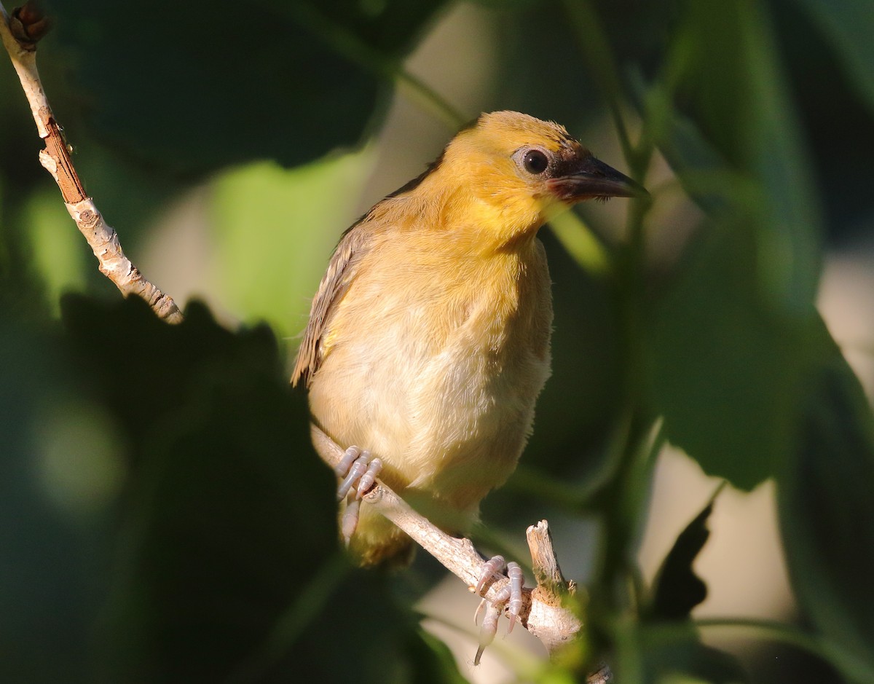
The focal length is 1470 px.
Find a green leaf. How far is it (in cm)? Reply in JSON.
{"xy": [726, 360], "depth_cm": 31.2}
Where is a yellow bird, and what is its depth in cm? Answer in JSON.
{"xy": [446, 325], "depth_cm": 39.4}
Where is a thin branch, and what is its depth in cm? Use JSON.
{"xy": [470, 563], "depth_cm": 34.0}
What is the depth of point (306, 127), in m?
0.37
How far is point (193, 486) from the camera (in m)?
0.27
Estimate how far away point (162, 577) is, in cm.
27.3
